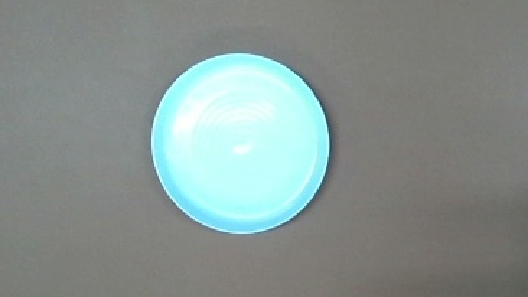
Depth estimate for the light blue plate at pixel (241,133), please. 23.3 in
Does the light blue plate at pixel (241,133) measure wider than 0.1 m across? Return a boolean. True
